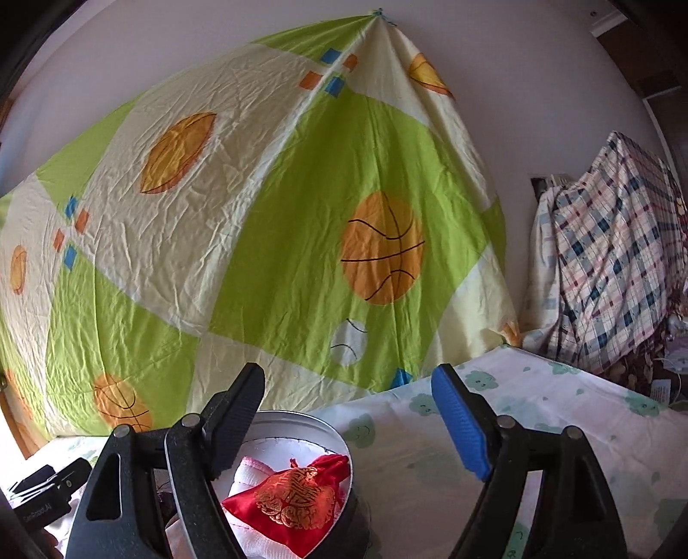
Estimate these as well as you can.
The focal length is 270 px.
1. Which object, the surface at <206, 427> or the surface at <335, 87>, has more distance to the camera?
The surface at <335, 87>.
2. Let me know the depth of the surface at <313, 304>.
About 38.7 centimeters.
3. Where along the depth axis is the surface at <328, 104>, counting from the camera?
About 33.9 centimeters.
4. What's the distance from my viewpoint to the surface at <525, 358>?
About 34.1 centimeters.
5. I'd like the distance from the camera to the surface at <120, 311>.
About 30.8 centimeters.
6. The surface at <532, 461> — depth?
About 5.3 centimeters.
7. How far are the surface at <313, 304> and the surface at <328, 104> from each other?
About 32.0 centimeters.
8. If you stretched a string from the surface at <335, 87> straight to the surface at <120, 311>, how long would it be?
About 50.7 centimeters.
